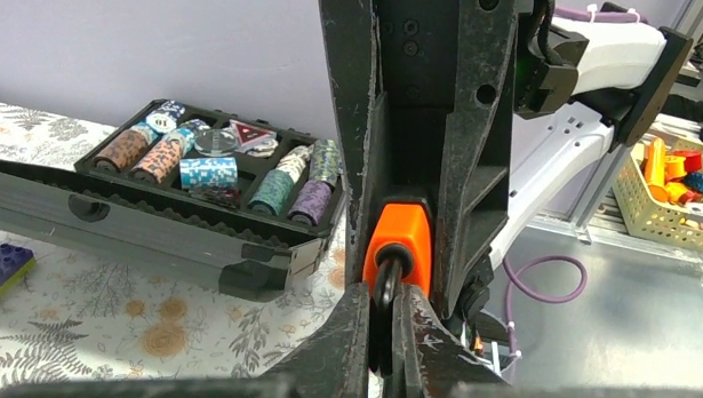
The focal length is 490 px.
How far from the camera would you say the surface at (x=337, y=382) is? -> The camera is 7.3 cm from the surface at (x=337, y=382).
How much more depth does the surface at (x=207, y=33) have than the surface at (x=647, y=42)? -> Depth difference is 31.7 cm.
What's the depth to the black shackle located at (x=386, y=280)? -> About 13.5 cm.
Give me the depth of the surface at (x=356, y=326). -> Depth: 10.3 cm.
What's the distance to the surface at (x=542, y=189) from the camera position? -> Its depth is about 48.4 cm.
